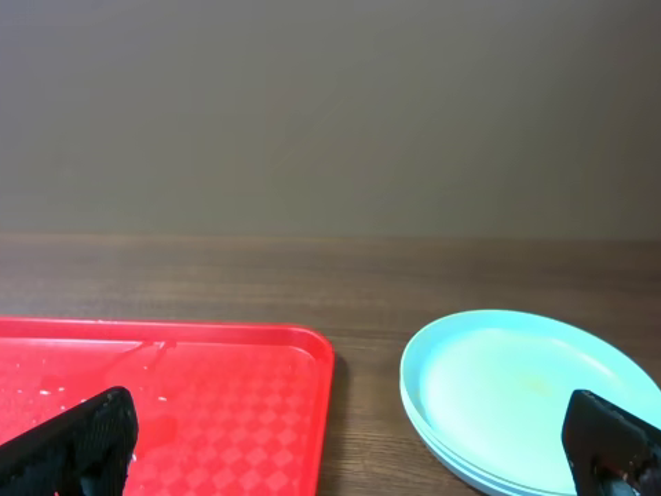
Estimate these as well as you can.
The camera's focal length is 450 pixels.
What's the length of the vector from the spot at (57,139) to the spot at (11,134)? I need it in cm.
approximately 6.5 cm
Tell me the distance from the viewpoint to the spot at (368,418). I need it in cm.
approximately 33.5 cm
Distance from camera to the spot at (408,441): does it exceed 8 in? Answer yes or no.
yes
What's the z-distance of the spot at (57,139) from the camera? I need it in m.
approximately 0.623 m
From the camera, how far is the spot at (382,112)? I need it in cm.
approximately 56.0 cm
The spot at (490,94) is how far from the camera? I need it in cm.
approximately 53.7 cm
